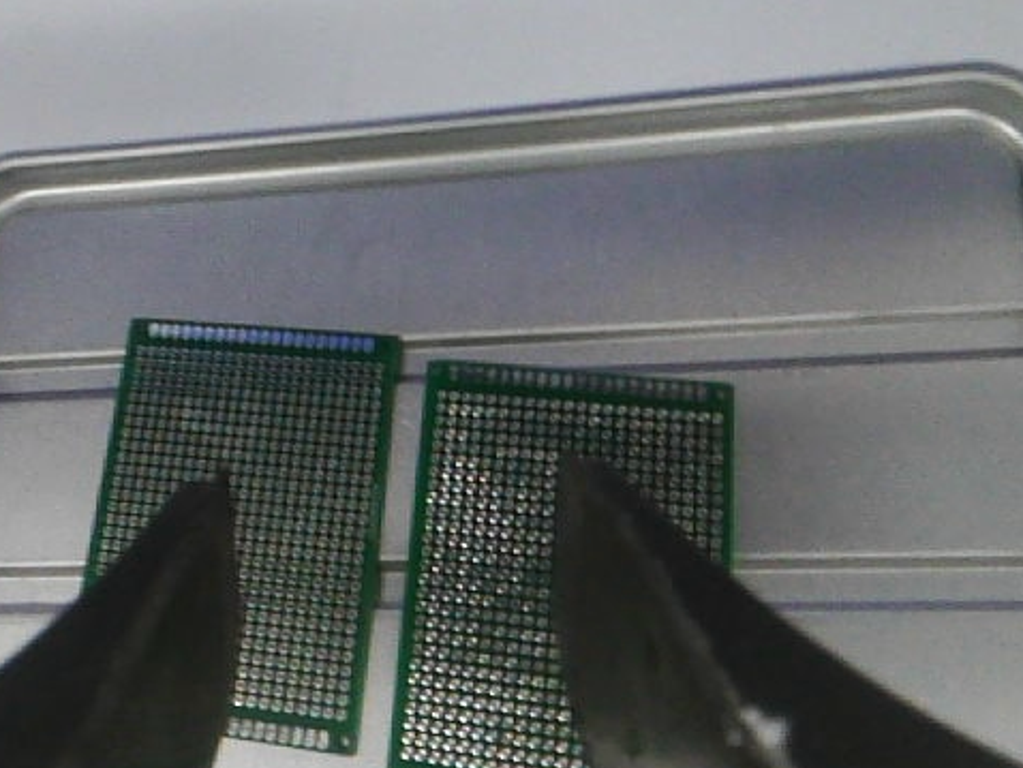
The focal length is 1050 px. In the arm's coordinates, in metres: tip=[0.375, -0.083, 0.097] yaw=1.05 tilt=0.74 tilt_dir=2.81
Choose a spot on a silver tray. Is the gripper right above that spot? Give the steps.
Silver tray: at (840, 249)
Going straight down, the gripper lands at: (485, 595)
Gap right in the picture ≈ 0.074 m
Gap up in the picture ≈ 0.063 m
Picture right, in the arm's axes = (cos(yaw), sin(yaw)) = (cos(1.05), sin(1.05)) = (0.498, 0.867)
Picture up, in the arm's axes = (-sin(yaw), cos(yaw)) = (-0.867, 0.498)
Move = gap right · picture right + gap up · picture up = 0.074 · (0.498, 0.867) + 0.063 · (-0.867, 0.498) = (-0.018, 0.096) m
Target = tip + move = (0.375, -0.083) + (-0.018, 0.096) = (0.357, 0.013) m
Distance to move = √((-0.018)² + 0.096²) = 0.098 m
Lined up (within 0.02 m)? 0.098 ≥ 0.02, so no
